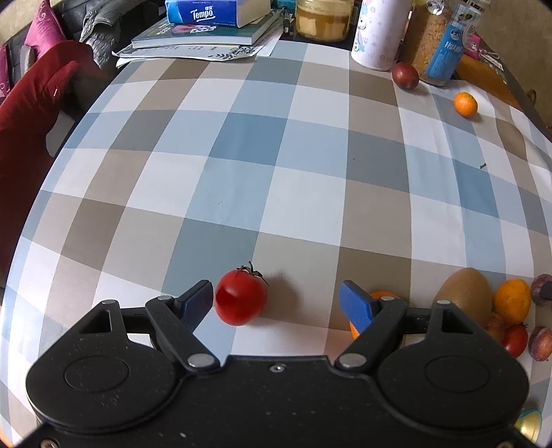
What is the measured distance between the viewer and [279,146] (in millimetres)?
239

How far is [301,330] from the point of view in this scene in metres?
0.174

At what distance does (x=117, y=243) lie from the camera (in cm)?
19.7

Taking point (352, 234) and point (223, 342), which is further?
point (352, 234)

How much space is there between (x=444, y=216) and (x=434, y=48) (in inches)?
9.77

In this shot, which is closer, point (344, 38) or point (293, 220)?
point (293, 220)

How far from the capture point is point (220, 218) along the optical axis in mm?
208

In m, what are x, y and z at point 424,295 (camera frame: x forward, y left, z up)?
(0.183, -0.122, -0.059)

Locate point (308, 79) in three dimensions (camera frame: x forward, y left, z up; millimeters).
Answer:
(287, -38, 184)

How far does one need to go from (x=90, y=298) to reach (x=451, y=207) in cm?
35.3

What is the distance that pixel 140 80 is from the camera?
0.973 ft

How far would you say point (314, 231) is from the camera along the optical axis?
205mm

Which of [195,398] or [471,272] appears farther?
[471,272]

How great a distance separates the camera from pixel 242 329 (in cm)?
17.3

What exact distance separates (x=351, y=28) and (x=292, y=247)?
0.402m

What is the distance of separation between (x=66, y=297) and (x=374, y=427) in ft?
0.851

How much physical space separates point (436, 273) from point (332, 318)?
0.334ft

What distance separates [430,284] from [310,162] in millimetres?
154

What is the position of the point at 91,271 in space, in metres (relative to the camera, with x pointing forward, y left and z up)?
(0.186, 0.169, -0.042)

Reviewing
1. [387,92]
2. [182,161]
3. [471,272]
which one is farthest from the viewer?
[387,92]

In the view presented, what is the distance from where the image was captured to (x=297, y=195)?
8.57 inches

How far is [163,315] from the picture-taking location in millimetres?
82

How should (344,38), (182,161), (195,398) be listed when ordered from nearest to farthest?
(195,398)
(182,161)
(344,38)
